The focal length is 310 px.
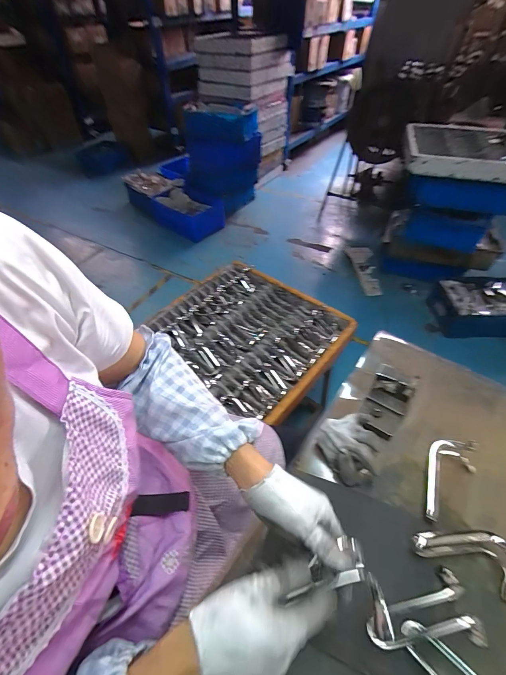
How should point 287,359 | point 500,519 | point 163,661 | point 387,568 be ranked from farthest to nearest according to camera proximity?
point 287,359 → point 500,519 → point 387,568 → point 163,661

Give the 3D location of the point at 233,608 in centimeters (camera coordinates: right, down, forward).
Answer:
(-1.6, 23.1, 26.6)

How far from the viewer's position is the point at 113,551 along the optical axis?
29.7 centimetres

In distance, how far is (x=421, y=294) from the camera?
203.2 centimetres

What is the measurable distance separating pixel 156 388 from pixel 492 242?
245.8cm

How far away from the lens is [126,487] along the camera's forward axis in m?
0.29

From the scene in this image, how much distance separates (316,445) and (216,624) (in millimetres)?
296

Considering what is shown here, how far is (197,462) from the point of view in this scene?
14.45 inches

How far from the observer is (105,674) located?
0.836 ft

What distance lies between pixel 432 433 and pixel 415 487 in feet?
0.34

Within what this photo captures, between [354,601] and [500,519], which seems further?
[500,519]

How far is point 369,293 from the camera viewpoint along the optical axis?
2.09 m

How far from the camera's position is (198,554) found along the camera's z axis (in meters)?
0.49

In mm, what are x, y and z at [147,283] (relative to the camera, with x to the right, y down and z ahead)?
(-757, -386, 2235)

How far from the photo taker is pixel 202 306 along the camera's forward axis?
1104mm

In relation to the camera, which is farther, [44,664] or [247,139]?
[247,139]

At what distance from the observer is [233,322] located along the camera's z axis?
1068mm

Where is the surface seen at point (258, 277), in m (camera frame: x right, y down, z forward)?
(0.021, -0.230, 1.205)

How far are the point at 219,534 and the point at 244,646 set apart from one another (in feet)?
0.99

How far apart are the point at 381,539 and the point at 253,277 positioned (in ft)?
3.13

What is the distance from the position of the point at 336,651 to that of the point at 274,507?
19.7 cm

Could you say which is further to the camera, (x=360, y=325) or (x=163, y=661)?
(x=360, y=325)

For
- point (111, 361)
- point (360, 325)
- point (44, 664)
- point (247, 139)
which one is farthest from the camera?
point (247, 139)
